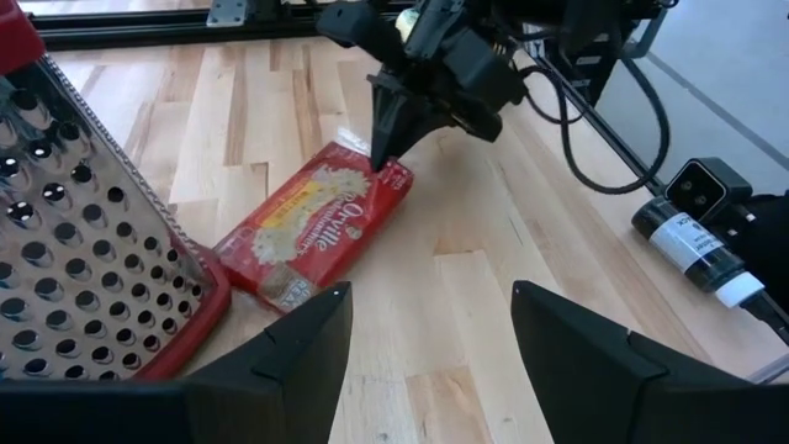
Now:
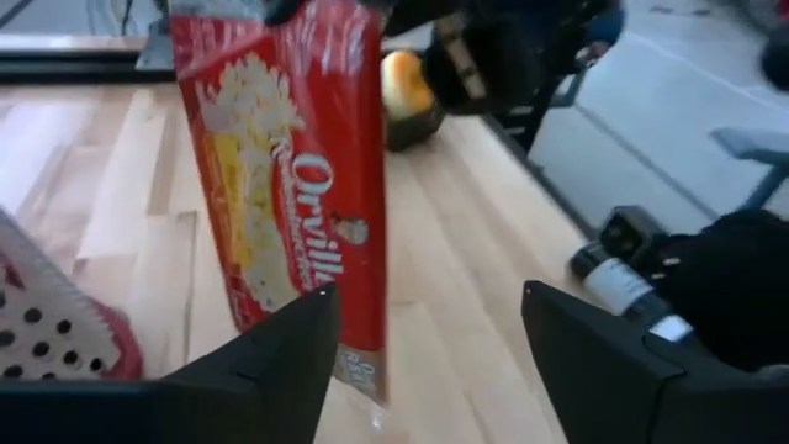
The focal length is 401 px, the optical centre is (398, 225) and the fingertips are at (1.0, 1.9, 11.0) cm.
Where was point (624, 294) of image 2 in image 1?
[693, 248]
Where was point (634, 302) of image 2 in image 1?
[703, 257]
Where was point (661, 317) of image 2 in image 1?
[731, 274]
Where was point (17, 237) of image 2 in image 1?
[131, 173]
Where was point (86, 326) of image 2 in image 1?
[188, 257]
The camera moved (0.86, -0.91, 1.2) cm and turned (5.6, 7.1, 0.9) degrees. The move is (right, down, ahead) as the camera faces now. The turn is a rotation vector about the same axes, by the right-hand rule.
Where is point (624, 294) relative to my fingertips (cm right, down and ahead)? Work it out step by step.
Same point in image 1: (693, 248)
Lens distortion: small
Corrected for the turn = (693, 248) rotated by (-5.6, -7.1, -0.9) degrees = (625, 280)
Parallax in y = 280 − 294 = -14 px
Pixels from centre = 280 − 225 = 55 px
Depth = (focal length × move down − pixels from centre × move ahead) / parallax = (401 × (-0.91) − 55 × 1.2) / (-14) = (-364.91 − 66) / (-14) = -430.91 / (-14) = 30.8 cm
Right of the camera ≈ 17.6 cm
Down from the camera ≈ 5.3 cm
Offset = (right, down, depth) − fingertips = (17.6, 5.3, 30.8) − (1.0, 1.9, 11.0) = (16.6, 3.4, 19.8) cm
Between the fingers? no
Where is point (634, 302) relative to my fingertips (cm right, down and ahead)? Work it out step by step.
Same point in image 1: (703, 257)
Lens distortion: small, but the point shifts too little to triangulate reliably
Estimated depth ≈ 30.4 cm
Right of the camera ≈ 18.1 cm
Down from the camera ≈ 5.9 cm
Offset = (right, down, depth) − fingertips = (18.1, 5.9, 30.4) − (1.0, 1.9, 11.0) = (17.1, 4.0, 19.4) cm
Between the fingers? no
